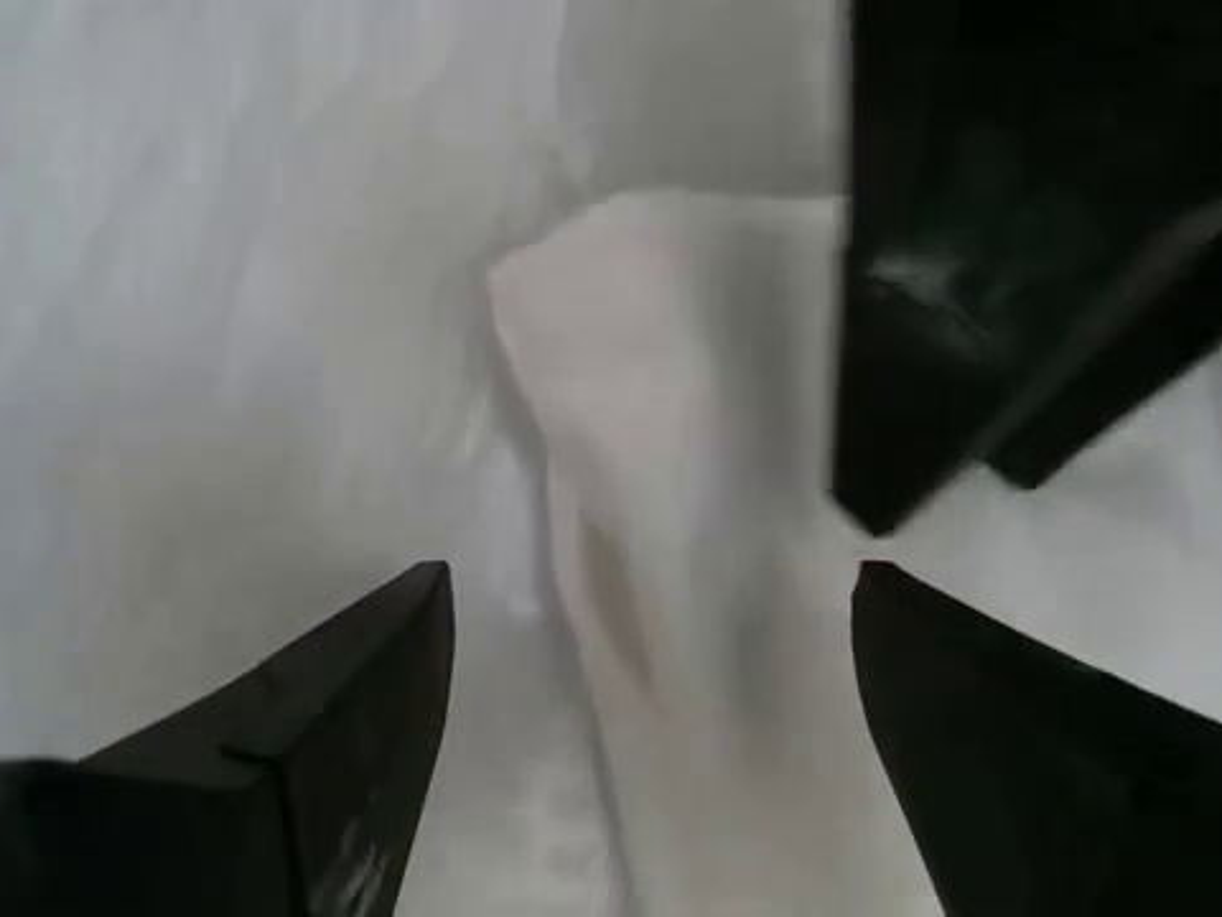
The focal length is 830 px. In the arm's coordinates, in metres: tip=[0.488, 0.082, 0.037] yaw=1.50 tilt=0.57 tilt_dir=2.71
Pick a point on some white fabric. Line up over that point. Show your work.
White fabric: pixel (665, 304)
Spot straight below the gripper: (590, 601)
Offset right in the image ≈ 0.013 m
Offset up in the image ≈ 0.054 m
Image right, in the arm's axes = (cos(yaw), sin(yaw)) = (cos(1.50), sin(1.50)) = (0.071, 0.997)
Image up, in the arm's axes = (-sin(yaw), cos(yaw)) = (-0.997, 0.071)
Move = offset right × image right + offset up × image up = 0.013 × (0.071, 0.997) + 0.054 × (-0.997, 0.071) = (-0.053, 0.017) m
New position = tip + move = (0.488, 0.082) + (-0.053, 0.017) = (0.435, 0.099) m
Distance to move = √((-0.053)² + 0.017²) = 0.056 m
Lined up to begin with (within 0.02 m)? 0.056 ≥ 0.02, so no
